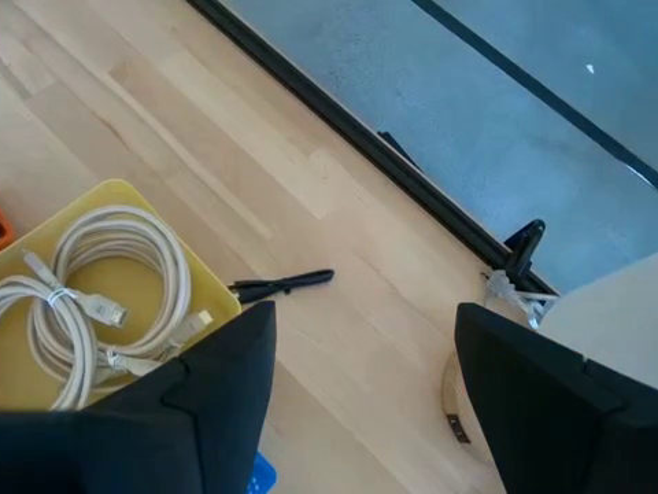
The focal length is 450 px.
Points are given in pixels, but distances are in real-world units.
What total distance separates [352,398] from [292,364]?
69mm

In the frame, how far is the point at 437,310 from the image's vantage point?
1.600 feet

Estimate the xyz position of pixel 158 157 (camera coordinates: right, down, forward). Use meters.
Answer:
(-0.193, -0.102, 0.502)

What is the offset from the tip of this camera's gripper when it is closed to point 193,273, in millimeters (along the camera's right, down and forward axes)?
(-137, 7, 308)

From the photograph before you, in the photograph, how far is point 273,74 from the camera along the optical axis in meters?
0.559

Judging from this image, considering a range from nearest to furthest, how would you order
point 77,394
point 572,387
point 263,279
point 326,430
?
point 572,387 < point 77,394 < point 326,430 < point 263,279

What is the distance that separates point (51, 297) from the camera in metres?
0.372

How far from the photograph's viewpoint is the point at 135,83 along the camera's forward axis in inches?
20.89

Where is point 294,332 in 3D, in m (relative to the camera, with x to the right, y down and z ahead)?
(-0.036, 0.088, 0.458)

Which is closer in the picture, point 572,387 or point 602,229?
point 572,387

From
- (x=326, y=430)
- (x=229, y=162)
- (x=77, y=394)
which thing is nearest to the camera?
(x=77, y=394)

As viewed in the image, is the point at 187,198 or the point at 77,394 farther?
the point at 187,198

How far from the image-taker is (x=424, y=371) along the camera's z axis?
18.22 inches

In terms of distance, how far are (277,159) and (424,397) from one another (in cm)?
30.8

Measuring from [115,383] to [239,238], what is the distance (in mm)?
184

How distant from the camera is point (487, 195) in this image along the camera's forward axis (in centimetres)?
154.4

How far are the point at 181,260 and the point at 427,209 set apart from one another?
28.3cm

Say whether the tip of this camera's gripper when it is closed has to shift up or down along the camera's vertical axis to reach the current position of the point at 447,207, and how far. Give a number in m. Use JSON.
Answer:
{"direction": "up", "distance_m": 0.064}

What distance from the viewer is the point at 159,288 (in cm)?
44.7

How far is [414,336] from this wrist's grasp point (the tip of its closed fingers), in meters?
0.381

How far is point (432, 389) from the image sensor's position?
458 mm

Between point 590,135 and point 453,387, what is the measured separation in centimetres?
165.1

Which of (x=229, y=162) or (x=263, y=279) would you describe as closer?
(x=263, y=279)

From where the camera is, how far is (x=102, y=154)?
49.4cm

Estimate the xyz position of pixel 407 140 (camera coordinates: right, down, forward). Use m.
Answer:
(0.279, -0.376, 1.574)

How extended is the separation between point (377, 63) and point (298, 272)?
141.1 centimetres

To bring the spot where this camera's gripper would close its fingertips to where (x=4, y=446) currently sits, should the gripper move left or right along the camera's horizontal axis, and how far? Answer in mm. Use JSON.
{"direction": "left", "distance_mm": 35}
